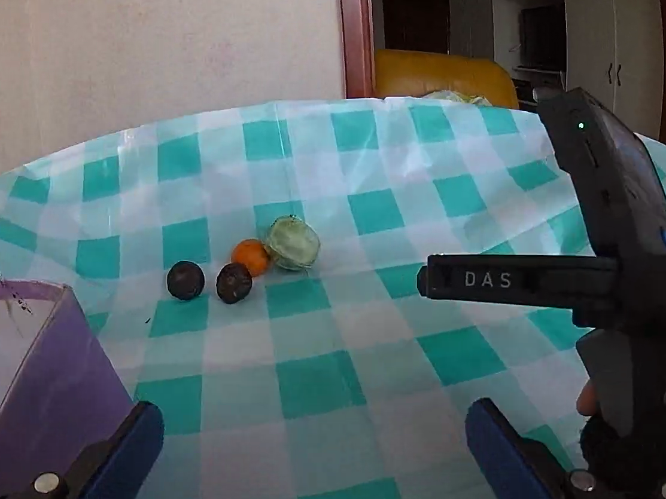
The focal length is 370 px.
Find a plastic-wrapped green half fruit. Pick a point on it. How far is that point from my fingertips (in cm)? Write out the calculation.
Where the fingertips would meet: pixel (315, 397), depth ≈ 13.1 cm
Plastic-wrapped green half fruit: pixel (294, 243), depth ≈ 37.3 cm
Ahead = object depth - fingertip depth = 37.3 - 13.1 = 24.2 cm
Right of the fingertips ≈ -2.2 cm
Down from the fingertips ≈ -9.4 cm
Distance = sqrt(ahead^2 + right^2 + down^2) = sqrt(24.2^2 + (-2.2)^2 + (-9.4)^2) = 26.1 cm
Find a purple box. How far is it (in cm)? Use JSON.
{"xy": [41, 350], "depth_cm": 12.3}
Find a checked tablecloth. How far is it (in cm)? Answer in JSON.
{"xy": [347, 386], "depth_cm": 25.5}
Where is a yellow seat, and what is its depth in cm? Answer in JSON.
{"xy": [443, 75], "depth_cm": 120.7}
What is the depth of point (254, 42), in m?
0.66
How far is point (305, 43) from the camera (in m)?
0.67
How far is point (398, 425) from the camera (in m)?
0.22
